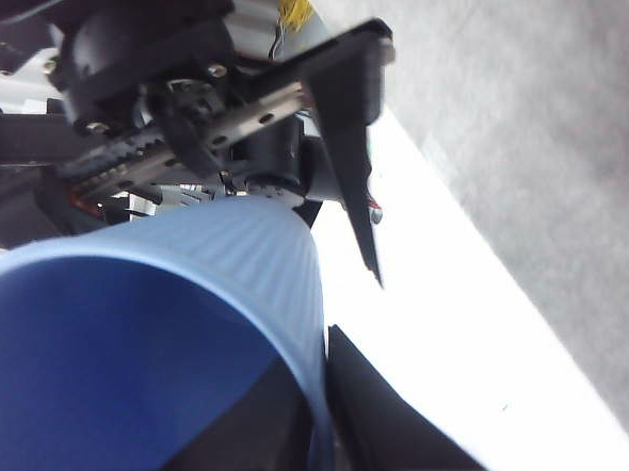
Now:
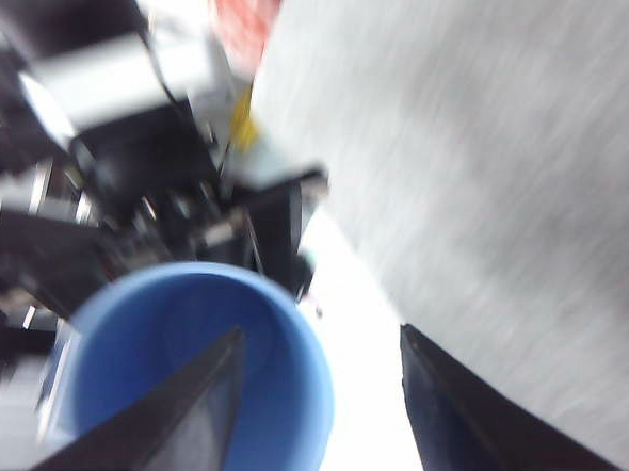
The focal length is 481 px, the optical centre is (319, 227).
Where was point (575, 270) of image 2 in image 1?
out of view
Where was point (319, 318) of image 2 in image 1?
[377, 222]
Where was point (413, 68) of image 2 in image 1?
out of view
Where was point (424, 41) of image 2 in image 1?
out of view
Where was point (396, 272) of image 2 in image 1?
[472, 170]
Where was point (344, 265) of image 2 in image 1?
[407, 162]
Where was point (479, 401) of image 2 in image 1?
on the gripper
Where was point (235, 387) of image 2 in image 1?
on the gripper
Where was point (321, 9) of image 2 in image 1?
out of view
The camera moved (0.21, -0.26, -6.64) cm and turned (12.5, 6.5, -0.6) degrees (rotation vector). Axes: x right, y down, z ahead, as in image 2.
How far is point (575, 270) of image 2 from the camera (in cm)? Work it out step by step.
Same point in image 1: out of view, so can't triangulate
Estimated depth ~ 28.2 cm
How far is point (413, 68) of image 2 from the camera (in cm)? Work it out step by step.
Same point in image 1: out of view, so can't triangulate
Estimated depth ~ 45.2 cm
